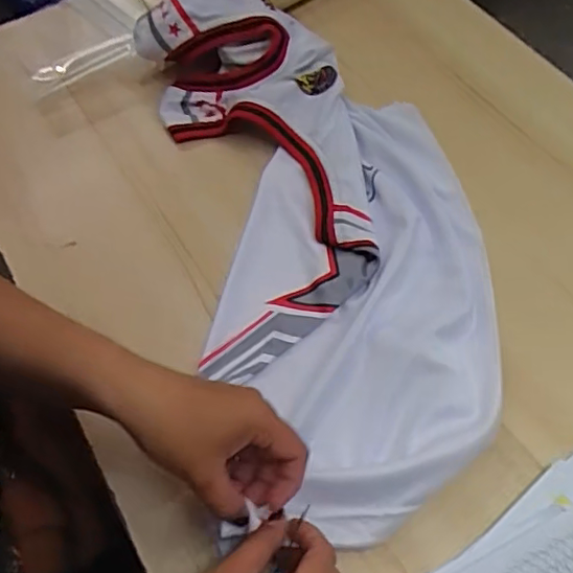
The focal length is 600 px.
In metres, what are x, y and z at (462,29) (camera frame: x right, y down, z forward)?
(0.202, -0.294, 0.681)

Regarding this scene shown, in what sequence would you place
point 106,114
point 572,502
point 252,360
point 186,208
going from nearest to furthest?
point 572,502
point 252,360
point 186,208
point 106,114

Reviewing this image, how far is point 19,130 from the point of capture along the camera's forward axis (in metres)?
0.62

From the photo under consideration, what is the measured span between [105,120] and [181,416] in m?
0.39

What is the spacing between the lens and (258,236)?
53.9 cm

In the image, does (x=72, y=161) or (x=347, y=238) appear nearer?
(x=347, y=238)

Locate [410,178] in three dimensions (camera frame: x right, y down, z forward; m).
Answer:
(0.116, -0.102, 0.563)

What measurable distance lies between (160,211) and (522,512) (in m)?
0.39

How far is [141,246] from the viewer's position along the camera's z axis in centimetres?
55.2

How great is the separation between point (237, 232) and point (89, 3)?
0.40 meters

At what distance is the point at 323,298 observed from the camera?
0.51m

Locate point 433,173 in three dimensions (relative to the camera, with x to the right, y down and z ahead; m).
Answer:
(0.139, -0.107, 0.565)

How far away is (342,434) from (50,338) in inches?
8.10

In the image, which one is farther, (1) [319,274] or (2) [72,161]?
(2) [72,161]

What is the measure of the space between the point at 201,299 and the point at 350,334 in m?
0.13

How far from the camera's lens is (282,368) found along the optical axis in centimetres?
47.7

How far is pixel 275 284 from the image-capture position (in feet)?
1.70

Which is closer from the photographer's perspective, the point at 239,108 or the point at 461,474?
the point at 461,474

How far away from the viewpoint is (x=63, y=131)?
2.049 ft

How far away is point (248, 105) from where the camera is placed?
0.58 meters

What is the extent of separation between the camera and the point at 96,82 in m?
0.67

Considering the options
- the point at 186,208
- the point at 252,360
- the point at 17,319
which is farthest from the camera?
the point at 186,208
